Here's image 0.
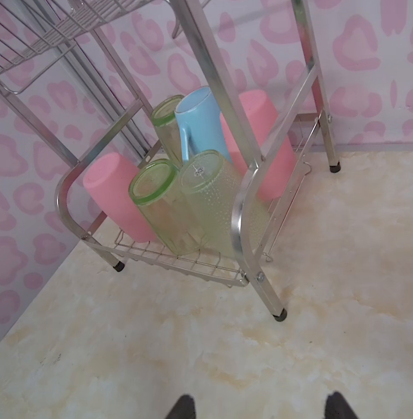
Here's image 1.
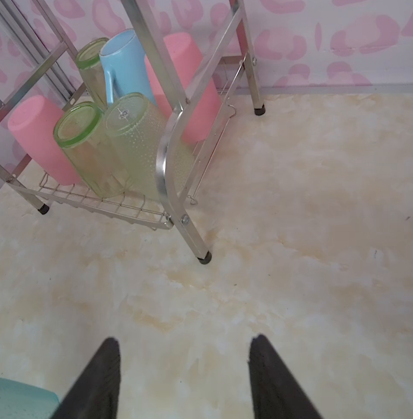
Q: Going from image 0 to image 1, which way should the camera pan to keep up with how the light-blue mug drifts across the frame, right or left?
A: left
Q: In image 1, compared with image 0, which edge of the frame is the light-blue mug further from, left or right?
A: right
